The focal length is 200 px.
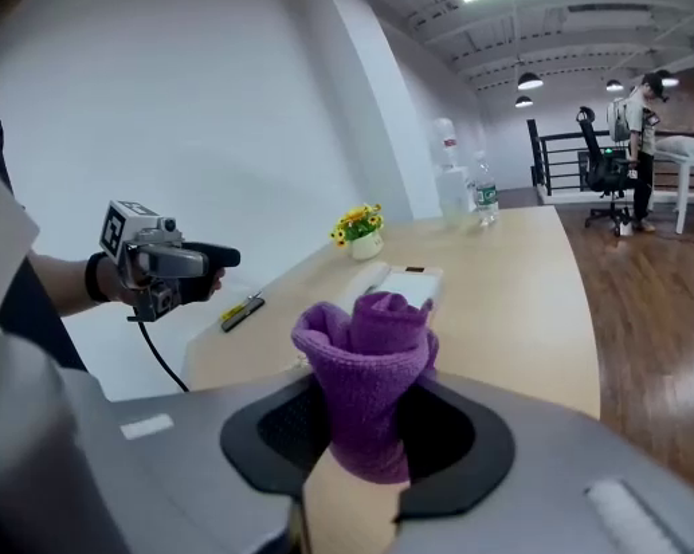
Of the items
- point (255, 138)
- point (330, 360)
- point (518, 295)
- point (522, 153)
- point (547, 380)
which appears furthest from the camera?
point (522, 153)

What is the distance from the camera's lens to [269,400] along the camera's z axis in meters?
0.07

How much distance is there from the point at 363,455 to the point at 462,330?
253mm

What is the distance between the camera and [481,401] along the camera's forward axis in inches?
2.25

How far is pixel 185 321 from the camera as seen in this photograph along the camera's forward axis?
0.69 meters

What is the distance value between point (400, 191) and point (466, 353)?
118.2cm

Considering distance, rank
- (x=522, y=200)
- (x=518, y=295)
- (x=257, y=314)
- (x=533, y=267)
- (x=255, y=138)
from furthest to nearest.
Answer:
1. (x=522, y=200)
2. (x=255, y=138)
3. (x=257, y=314)
4. (x=533, y=267)
5. (x=518, y=295)

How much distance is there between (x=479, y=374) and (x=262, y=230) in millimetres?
924

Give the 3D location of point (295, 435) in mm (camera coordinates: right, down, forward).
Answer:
(-22, 65, 71)

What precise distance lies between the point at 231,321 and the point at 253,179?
2.006ft

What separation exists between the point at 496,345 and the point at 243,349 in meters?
0.55

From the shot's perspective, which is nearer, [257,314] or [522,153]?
[257,314]

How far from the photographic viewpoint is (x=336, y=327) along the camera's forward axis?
9.8 cm

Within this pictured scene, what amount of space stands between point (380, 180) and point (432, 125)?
92.0 centimetres

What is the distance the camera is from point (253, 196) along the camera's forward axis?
837mm

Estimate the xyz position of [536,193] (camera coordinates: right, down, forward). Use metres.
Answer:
(3.554, -1.580, 2.695)

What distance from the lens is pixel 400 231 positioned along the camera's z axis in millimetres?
817

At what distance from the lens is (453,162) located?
151.2cm

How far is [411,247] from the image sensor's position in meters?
0.63

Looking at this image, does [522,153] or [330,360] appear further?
[522,153]

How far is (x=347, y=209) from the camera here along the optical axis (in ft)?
3.94

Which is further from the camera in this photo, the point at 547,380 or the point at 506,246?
the point at 506,246

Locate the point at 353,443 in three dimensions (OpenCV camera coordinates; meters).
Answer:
(0.001, 0.085, 0.087)
